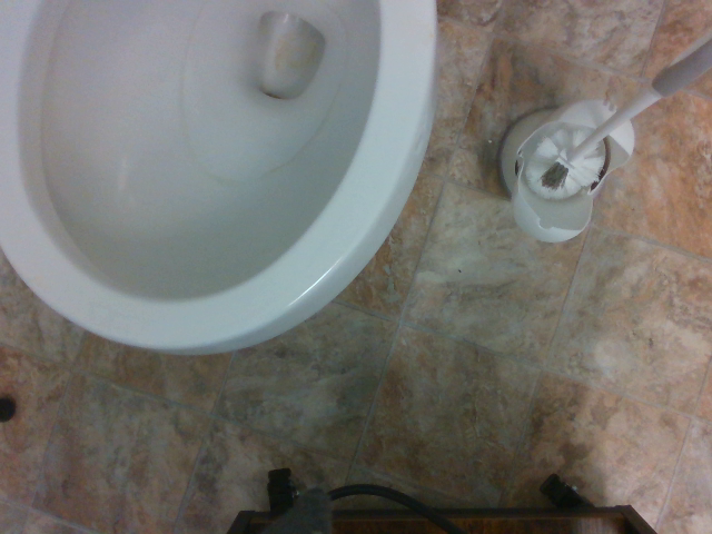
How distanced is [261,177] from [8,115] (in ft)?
0.772

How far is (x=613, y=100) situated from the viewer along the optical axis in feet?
2.910

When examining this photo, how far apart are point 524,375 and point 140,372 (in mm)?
509

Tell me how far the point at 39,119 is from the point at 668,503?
0.855 metres

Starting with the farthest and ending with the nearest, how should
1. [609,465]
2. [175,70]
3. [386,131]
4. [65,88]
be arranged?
[609,465] > [175,70] > [65,88] > [386,131]

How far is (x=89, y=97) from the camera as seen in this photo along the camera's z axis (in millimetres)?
630

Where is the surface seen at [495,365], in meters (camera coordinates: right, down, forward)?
(0.183, 0.140, 0.891)

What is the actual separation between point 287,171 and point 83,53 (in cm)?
21.2

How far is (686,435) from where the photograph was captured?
2.885 feet

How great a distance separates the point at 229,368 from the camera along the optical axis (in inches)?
35.52

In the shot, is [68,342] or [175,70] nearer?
[175,70]

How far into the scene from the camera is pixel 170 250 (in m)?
0.627

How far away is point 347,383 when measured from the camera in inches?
35.35

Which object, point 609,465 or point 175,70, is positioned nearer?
point 175,70

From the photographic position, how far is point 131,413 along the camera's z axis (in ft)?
2.970

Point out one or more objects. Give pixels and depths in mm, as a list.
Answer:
- drain [292,50]: 791 mm

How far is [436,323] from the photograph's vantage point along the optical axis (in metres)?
0.895

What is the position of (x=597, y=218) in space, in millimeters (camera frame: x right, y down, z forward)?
(315, -53, 886)
